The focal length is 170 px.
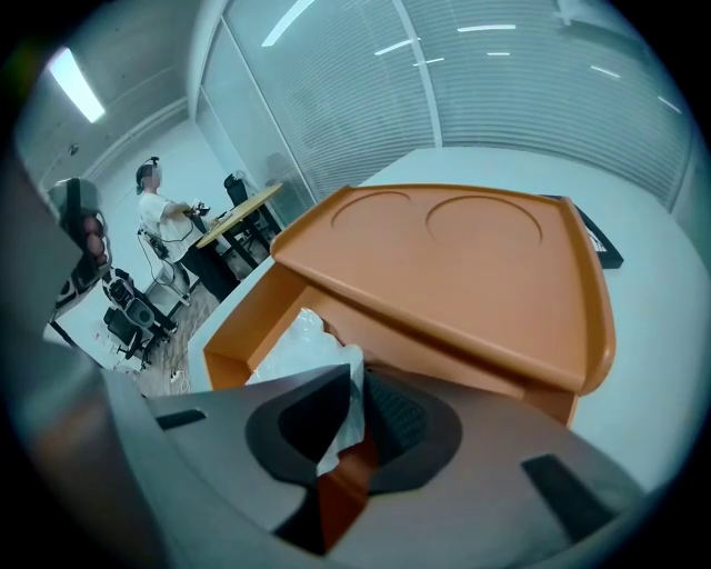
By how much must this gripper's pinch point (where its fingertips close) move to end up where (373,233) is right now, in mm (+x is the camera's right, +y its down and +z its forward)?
(22, -92, 25)

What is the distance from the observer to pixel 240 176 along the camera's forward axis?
197.7 centimetres

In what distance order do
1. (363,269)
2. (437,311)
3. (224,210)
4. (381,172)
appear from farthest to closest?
(224,210)
(381,172)
(363,269)
(437,311)

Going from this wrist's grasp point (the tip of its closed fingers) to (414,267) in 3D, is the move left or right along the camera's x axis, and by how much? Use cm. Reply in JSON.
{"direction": "right", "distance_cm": 4.2}

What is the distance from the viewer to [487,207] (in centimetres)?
10.7

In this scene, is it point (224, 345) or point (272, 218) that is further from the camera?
point (272, 218)

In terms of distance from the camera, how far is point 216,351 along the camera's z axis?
5.47 inches

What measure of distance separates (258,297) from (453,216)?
0.199 meters

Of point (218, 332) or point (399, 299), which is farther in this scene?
point (218, 332)

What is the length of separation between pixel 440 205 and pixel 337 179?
1.189m

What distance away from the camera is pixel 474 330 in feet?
0.201

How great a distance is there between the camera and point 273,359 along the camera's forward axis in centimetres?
14.1

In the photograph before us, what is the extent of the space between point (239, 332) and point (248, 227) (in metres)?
1.933

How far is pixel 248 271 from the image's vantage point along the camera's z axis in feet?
7.017

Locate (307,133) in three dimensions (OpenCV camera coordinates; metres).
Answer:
(-0.321, -1.000, 0.891)

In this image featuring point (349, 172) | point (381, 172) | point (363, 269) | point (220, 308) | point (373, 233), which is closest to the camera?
point (363, 269)

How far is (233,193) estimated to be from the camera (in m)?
2.133

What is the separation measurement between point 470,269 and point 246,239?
10.885ft

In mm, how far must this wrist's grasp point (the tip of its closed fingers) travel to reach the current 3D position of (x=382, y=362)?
39

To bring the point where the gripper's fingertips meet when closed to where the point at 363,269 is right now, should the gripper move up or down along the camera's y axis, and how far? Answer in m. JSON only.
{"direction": "up", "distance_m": 0.062}

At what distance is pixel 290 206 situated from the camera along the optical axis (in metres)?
1.812

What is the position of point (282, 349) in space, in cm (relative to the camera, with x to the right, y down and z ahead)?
(-6.8, 6.3, 14.6)

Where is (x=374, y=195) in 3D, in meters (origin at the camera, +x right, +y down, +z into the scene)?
(0.024, -0.103, 0.184)

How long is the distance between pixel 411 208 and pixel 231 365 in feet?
0.780

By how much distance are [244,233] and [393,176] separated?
3.032m

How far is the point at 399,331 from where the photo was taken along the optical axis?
13.9 centimetres

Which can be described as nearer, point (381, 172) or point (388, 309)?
point (388, 309)
